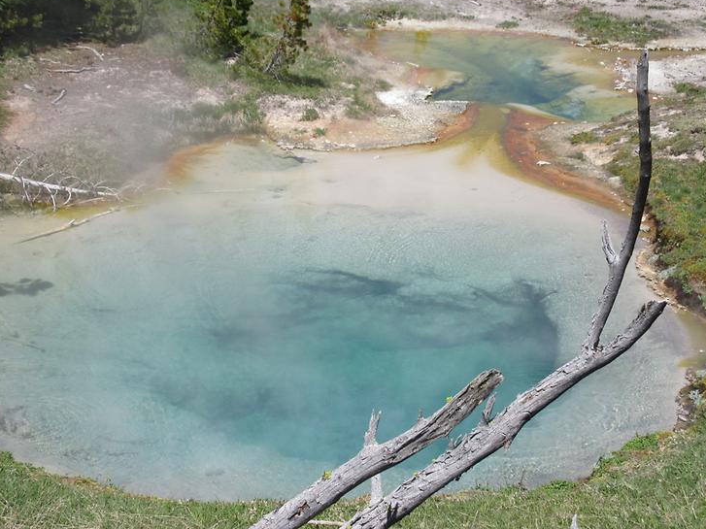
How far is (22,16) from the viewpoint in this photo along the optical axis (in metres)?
24.2

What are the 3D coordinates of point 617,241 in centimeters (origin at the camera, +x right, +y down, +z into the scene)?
(569, -51, 1712)

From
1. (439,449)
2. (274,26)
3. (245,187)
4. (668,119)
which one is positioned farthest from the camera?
(274,26)

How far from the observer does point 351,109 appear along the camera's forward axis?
77.4ft

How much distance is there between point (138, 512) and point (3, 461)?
2933mm

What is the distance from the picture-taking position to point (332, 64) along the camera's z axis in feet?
87.0

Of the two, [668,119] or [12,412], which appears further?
[668,119]

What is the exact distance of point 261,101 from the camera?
23.4 m

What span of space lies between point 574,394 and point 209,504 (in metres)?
6.15

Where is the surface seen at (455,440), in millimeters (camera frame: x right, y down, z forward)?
(525, 898, 4048)

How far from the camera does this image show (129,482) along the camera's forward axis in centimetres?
1059

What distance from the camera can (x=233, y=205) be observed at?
18129 mm

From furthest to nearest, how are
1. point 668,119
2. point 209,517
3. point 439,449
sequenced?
point 668,119 → point 439,449 → point 209,517

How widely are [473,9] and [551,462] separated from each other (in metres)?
27.9

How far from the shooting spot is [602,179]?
20.3 meters

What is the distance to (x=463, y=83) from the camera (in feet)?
88.6

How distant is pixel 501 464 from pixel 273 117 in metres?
14.4

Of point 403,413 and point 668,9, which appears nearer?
point 403,413

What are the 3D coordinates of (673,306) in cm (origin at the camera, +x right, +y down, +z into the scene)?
(603, 78, 1500)

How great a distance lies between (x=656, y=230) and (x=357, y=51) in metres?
14.6

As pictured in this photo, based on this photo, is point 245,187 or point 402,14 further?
point 402,14

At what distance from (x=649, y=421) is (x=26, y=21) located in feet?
64.7

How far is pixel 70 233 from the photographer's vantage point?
16.8 meters
